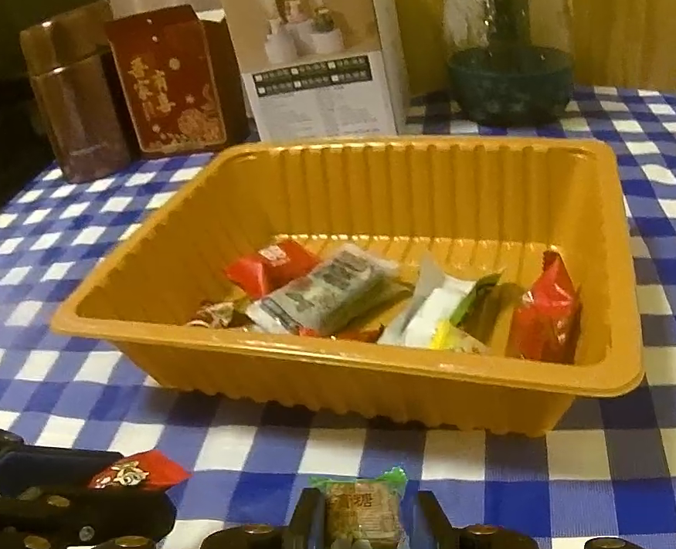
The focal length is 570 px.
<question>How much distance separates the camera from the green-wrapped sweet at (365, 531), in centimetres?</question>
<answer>11.8</answer>
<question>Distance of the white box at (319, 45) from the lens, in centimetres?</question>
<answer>48.2</answer>
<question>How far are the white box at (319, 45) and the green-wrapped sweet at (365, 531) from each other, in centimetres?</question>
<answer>44.8</answer>
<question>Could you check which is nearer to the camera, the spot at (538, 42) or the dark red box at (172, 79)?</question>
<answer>spot at (538, 42)</answer>
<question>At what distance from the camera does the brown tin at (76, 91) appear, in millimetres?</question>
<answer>552</answer>
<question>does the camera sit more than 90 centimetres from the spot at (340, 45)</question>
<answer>no</answer>
